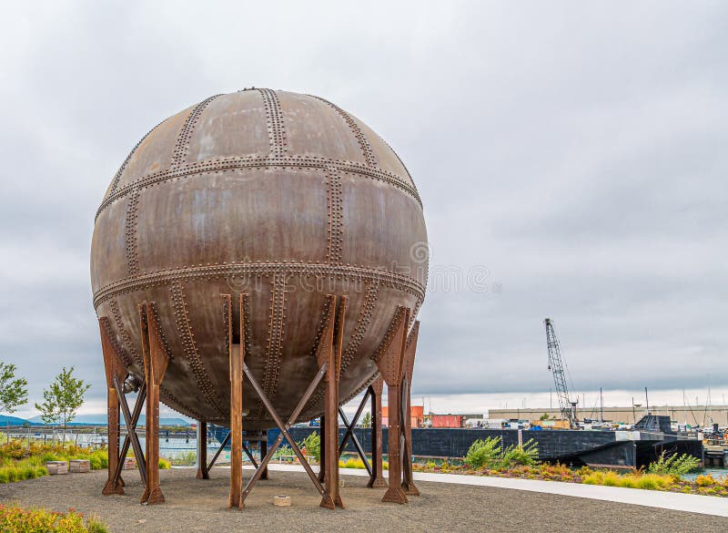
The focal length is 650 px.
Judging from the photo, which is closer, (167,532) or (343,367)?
(167,532)

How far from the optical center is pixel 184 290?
35.3ft

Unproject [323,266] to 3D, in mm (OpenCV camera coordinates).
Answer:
(-670, 0, 10812)

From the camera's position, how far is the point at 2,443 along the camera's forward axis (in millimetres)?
22938

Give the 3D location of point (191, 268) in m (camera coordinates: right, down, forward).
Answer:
(-2.83, 0.03, 10.73)

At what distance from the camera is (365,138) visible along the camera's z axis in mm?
12164

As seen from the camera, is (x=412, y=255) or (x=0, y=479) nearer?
(x=412, y=255)

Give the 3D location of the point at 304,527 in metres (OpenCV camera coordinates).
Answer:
(-0.83, 3.62, 9.10)

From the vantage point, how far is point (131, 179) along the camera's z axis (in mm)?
11758

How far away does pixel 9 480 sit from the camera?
15.4 meters

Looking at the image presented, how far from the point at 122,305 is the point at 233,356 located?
2.48 meters

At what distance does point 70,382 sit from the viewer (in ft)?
106

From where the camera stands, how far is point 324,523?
9.41 meters

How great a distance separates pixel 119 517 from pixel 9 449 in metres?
12.4

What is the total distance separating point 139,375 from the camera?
42.0ft

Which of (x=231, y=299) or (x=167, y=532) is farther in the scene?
(x=231, y=299)

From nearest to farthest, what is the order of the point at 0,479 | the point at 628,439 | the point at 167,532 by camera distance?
1. the point at 167,532
2. the point at 0,479
3. the point at 628,439

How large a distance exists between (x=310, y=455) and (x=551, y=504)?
13.2m

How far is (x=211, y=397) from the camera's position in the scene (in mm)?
12102

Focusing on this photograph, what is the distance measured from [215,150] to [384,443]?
34602 mm

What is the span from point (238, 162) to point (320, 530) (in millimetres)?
5909

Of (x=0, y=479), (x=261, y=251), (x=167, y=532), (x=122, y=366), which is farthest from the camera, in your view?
(x=0, y=479)

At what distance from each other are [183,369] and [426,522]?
4914 mm
